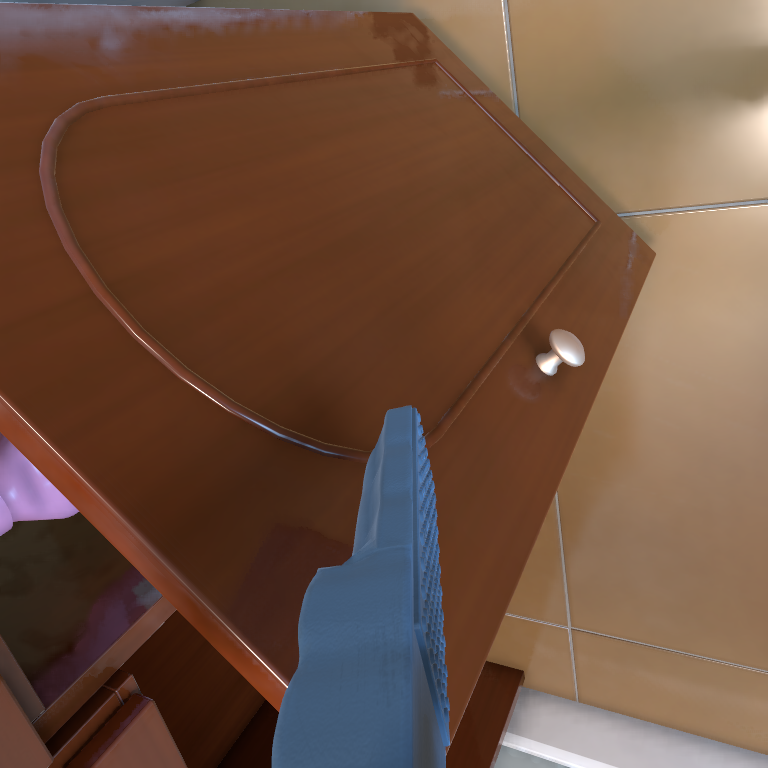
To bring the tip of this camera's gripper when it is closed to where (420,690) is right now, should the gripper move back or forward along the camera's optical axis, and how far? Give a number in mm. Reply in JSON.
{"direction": "back", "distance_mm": 93}

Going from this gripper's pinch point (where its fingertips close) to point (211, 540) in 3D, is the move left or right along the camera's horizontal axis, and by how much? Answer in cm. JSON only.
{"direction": "left", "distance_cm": 6.5}

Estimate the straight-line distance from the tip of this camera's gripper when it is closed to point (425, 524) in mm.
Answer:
53

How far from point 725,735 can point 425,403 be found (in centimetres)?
90.9

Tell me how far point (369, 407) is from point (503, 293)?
0.512 feet

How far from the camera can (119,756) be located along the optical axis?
1.057ft

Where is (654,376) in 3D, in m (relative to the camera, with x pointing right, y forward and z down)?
(0.302, 0.696, -0.008)

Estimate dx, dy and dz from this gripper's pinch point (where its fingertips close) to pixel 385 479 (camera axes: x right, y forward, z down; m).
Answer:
(-0.014, -0.043, 0.002)

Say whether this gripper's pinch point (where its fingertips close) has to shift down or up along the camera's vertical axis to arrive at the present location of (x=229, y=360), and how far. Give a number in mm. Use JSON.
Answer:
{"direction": "up", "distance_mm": 30}

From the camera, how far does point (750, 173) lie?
0.569m

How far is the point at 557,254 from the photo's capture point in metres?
0.453

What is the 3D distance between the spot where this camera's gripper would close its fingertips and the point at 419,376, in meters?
0.084

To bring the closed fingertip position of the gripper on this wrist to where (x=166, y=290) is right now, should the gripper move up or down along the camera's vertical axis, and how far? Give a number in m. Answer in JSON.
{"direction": "up", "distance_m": 0.056}

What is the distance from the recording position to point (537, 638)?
96.8 cm

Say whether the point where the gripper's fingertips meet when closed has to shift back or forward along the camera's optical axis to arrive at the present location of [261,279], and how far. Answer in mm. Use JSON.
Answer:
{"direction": "forward", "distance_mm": 58}

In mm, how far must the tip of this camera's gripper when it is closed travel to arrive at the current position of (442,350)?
110

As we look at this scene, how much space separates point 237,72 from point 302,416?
0.224 meters

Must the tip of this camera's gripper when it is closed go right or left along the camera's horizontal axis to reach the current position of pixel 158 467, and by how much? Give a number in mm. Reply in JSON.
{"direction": "left", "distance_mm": 82}

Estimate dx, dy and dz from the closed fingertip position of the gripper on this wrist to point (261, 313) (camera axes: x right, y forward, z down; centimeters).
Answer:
(-6.3, 4.7, -5.0)

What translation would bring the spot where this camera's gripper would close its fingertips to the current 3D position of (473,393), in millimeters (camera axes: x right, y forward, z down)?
(28, 93, -17)
